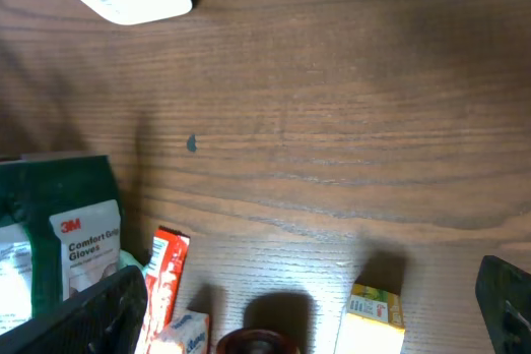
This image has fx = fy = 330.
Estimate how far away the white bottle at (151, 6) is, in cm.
27.8
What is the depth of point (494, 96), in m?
0.242
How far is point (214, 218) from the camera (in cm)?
29.2
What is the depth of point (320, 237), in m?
0.271
